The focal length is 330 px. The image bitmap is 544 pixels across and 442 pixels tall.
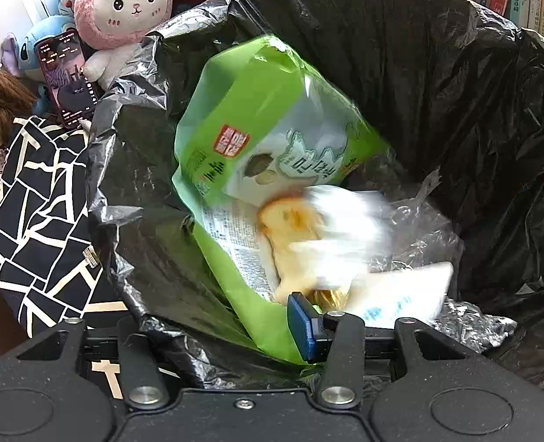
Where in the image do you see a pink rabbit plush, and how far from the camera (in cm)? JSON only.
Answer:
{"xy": [122, 5], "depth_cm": 36.5}

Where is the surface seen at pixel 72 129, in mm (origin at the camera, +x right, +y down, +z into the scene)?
(-321, -151, 448)

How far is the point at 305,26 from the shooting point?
0.726 ft

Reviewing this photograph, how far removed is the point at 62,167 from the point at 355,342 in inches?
18.69

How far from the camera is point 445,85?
210 mm

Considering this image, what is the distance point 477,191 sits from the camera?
0.220 meters

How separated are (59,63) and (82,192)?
0.236m

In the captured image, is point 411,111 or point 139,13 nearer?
point 411,111

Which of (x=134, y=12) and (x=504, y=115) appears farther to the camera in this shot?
(x=134, y=12)

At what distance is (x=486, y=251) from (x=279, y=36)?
0.747ft

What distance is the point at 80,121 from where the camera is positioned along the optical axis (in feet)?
1.477

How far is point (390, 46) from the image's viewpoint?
0.218 metres

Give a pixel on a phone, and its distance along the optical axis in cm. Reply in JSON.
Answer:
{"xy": [68, 76], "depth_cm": 41.8}

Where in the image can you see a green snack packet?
(267,133)

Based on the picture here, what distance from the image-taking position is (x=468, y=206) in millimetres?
229

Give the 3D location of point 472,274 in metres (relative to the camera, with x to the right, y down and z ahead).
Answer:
(0.160, 0.042, 0.223)

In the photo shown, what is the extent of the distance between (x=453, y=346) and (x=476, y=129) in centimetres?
19.6

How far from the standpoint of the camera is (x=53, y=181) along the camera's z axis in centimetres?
39.4

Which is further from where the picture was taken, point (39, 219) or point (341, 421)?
point (39, 219)

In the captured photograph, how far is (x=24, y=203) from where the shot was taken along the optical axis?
0.377 meters

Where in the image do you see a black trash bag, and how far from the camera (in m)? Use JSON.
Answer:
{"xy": [443, 88], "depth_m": 0.213}
